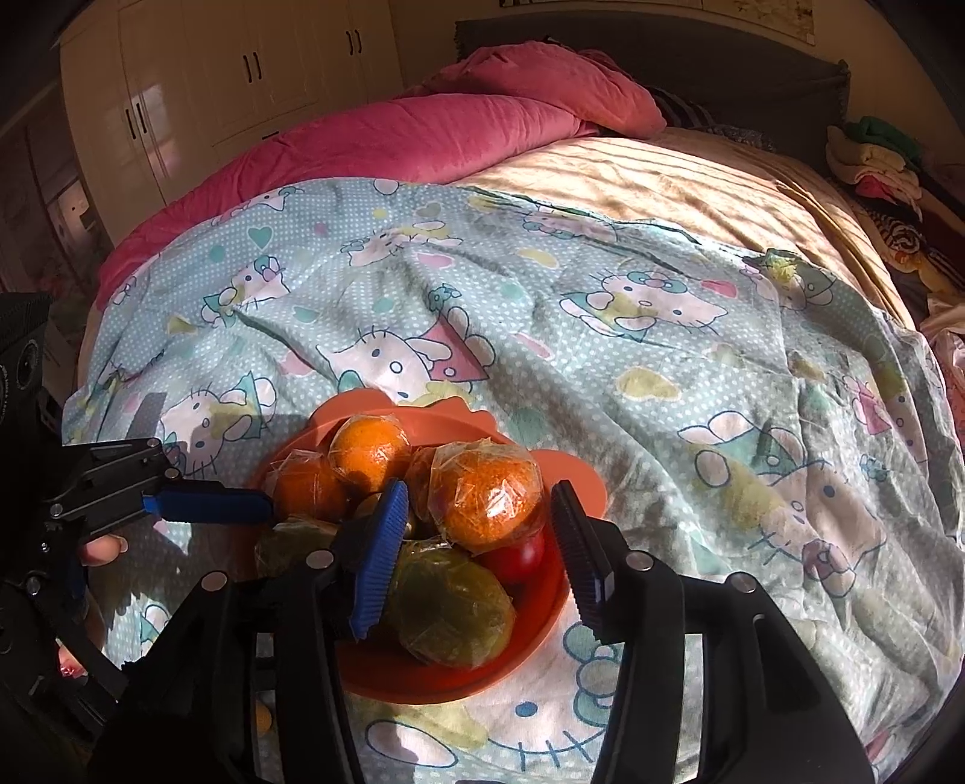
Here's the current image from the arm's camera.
In the real world, how wide is the wrapped orange? Tell me briefly.
Roughly 1.5 inches.

How far is the orange-red bowl from where the picture was taken? Answer in a sentence.
The depth is 6.0 inches.

Identify whichever of the pink duvet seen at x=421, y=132 and the wrapped orange lies farther from the camera. Answer in a sentence.
That's the pink duvet.

